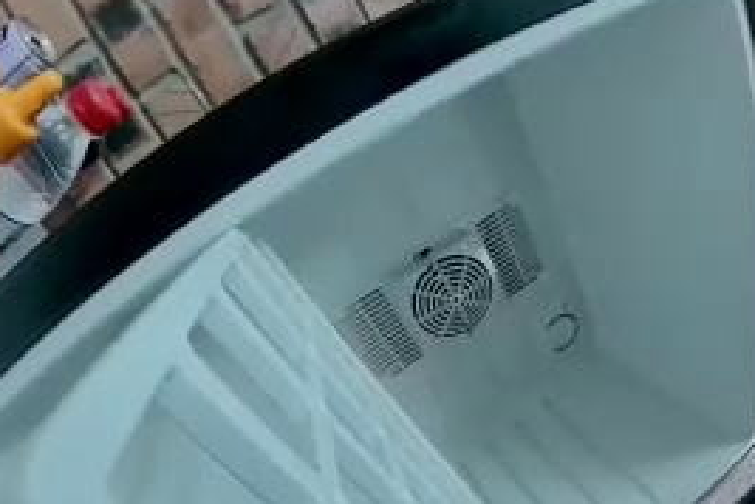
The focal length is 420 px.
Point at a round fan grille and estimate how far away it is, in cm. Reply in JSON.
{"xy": [448, 290], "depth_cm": 38.6}
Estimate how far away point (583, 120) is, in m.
0.283
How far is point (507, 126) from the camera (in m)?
0.344
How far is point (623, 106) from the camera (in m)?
0.243
